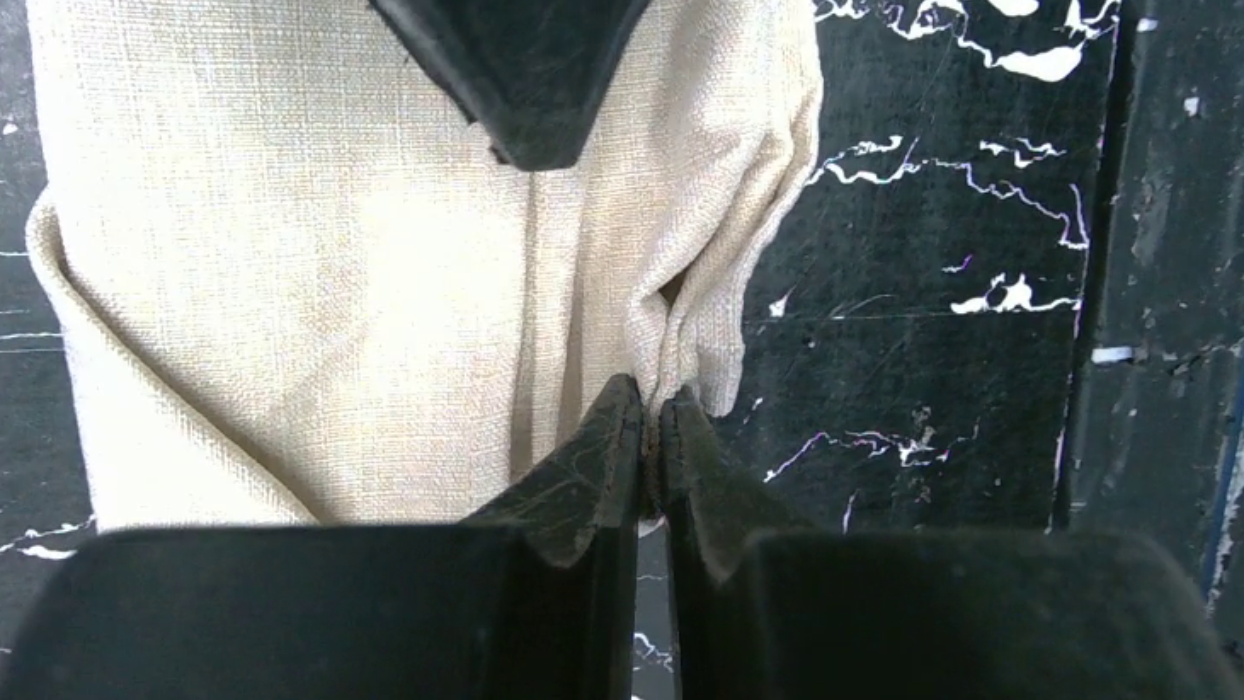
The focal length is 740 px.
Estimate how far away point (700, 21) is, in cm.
14.7
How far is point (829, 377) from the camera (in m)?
0.197
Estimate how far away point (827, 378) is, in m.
0.197
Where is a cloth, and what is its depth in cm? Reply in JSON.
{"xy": [358, 304], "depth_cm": 15.3}
